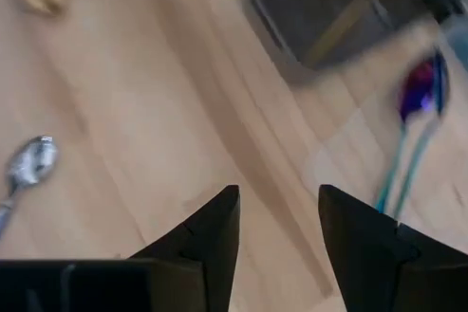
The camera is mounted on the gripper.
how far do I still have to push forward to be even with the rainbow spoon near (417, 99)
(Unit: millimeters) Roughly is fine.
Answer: 208 millimetres
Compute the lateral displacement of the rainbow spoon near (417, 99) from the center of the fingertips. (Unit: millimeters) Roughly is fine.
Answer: right 154 millimetres
